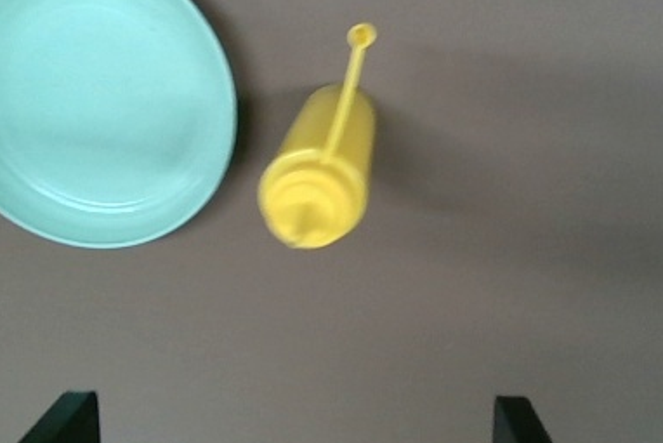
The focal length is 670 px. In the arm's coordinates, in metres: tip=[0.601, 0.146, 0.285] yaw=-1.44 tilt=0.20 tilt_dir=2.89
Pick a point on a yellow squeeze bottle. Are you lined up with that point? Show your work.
Yellow squeeze bottle: at (315, 185)
Going straight down, the gripper lands at: (344, 207)
Offset right in the image ≈ -0.013 m
Offset up in the image ≈ 0.012 m
Image right, in the arm's axes = (cos(yaw), sin(yaw)) = (cos(-1.44), sin(-1.44)) = (0.130, -0.991)
Image up, in the arm's axes = (-sin(yaw), cos(yaw)) = (0.991, 0.130)
Move = offset right * image right + offset up * image up = -0.013 * (0.130, -0.991) + 0.012 * (0.991, 0.130) = (0.010, 0.014) m
Goal = tip + move = (0.601, 0.146) + (0.010, 0.014) = (0.611, 0.160) m
Distance to move = sqrt(0.010^2 + 0.014^2) = 0.017 m
Lined up (within 0.02 m)? 0.017 < 0.02, so yes
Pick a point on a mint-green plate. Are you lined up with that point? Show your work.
Mint-green plate: at (78, 77)
Going straight down, the gripper lands at: (344, 207)
Offset right in the image ≈ -0.182 m
Offset up in the image ≈ 0.033 m
Image right, in the arm's axes = (cos(yaw), sin(yaw)) = (cos(-1.44), sin(-1.44)) = (0.130, -0.991)
Image up, in the arm's axes = (-sin(yaw), cos(yaw)) = (0.991, 0.130)
Move = offset right * image right + offset up * image up = -0.182 * (0.130, -0.991) + 0.033 * (0.991, 0.130) = (0.009, 0.185) m
Goal = tip + move = (0.601, 0.146) + (0.009, 0.185) = (0.610, 0.331) m
Distance to move = sqrt(0.009^2 + 0.185^2) = 0.185 m
Lined up (within 0.02 m)? 0.185 >= 0.02, so no
